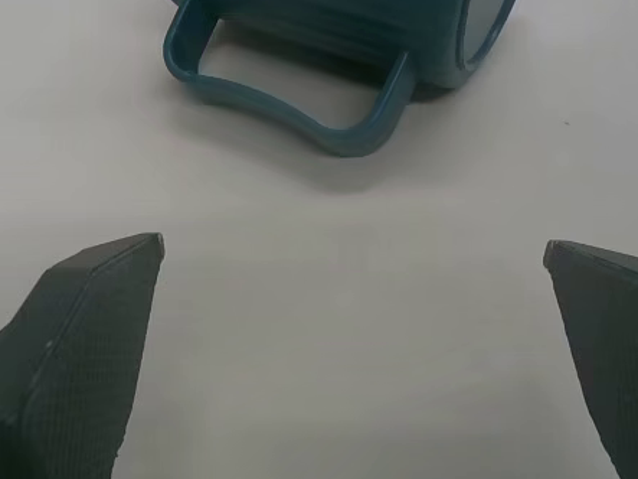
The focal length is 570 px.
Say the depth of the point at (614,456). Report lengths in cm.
Around 7.9 centimeters.
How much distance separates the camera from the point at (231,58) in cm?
18.4 centimeters or so.
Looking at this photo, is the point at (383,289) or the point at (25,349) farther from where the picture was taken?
It's the point at (383,289).
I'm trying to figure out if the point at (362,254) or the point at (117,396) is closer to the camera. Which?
The closer one is the point at (117,396).
